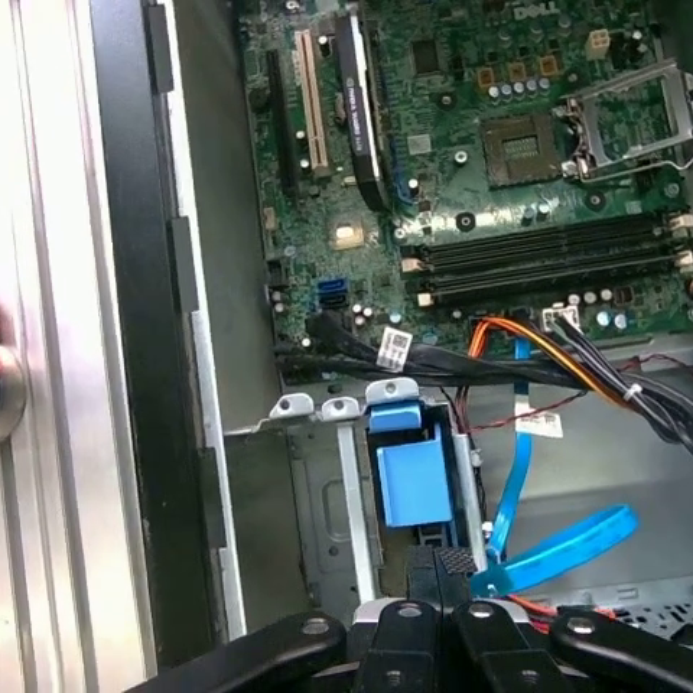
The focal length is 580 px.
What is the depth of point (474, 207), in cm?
33.4
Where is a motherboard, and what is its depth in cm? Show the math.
Position in the image: (469, 159)
Endpoints: (257, 177), (682, 169)
Apparent size = sqrt((682 - 257)^2 + (177 - 169)^2) = 425 px
True size: about 24.7 cm
Distance = focal length * true size / apparent size = 580 * 24.7 / 425 = 33.7 cm
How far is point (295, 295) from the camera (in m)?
0.337
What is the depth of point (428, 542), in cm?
19.3
